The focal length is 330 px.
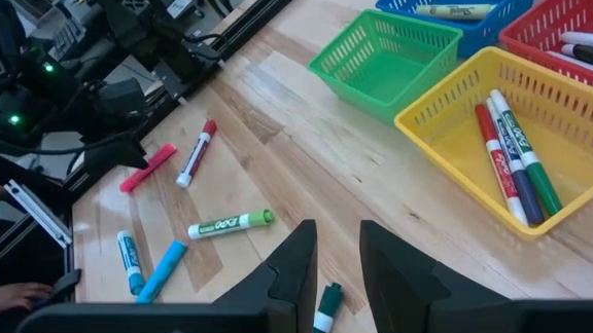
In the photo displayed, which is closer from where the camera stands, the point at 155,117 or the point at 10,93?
the point at 10,93

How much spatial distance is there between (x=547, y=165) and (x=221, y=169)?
38.9cm

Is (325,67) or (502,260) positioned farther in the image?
(325,67)

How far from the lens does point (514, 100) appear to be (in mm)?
303

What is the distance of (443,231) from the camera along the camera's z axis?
11.30 inches

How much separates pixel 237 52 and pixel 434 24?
42.9 centimetres

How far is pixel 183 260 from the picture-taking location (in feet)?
1.409

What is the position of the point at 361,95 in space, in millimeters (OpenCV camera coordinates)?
(68, -74, 347)

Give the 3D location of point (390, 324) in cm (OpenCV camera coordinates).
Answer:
(2.2, 3.7, 7.7)

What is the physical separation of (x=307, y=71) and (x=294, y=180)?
0.201 metres

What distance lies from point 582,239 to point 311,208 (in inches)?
9.31

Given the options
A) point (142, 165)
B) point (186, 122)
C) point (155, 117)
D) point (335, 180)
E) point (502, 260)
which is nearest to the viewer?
point (502, 260)

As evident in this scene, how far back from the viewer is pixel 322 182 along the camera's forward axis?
1.263 feet

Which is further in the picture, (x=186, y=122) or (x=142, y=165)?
(x=186, y=122)

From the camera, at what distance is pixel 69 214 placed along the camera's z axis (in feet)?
2.151

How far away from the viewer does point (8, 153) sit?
396mm

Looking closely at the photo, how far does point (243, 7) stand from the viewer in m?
0.751

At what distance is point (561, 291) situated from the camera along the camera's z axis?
8.81 inches

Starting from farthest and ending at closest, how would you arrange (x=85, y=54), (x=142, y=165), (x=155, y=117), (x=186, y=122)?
1. (x=85, y=54)
2. (x=155, y=117)
3. (x=186, y=122)
4. (x=142, y=165)

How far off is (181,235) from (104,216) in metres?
0.224

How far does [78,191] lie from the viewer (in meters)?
0.675

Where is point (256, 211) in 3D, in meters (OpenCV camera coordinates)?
(-0.048, 0.055, 0.411)

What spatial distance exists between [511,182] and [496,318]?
0.275 metres
